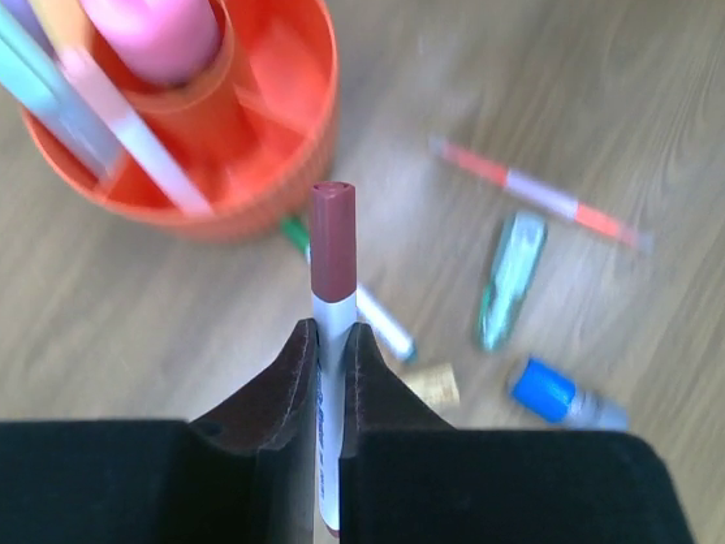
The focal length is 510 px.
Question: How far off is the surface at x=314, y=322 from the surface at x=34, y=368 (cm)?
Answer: ~26.1 centimetres

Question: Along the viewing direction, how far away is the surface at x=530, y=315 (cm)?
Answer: ~32.5 centimetres

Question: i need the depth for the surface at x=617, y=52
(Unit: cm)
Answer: ~34.4 centimetres

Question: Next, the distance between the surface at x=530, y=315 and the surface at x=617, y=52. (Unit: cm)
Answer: ~19.0 centimetres

